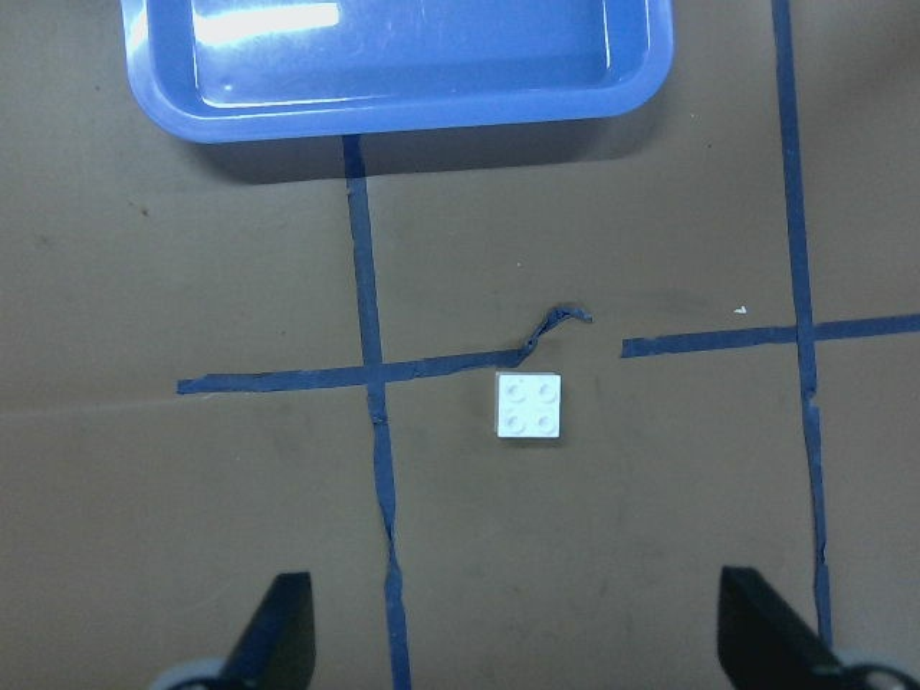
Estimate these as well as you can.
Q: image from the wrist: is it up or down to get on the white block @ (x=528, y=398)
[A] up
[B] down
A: A
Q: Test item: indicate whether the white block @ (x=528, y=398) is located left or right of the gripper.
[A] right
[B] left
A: A
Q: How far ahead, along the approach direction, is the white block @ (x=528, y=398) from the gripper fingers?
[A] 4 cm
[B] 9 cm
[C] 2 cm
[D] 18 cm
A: D
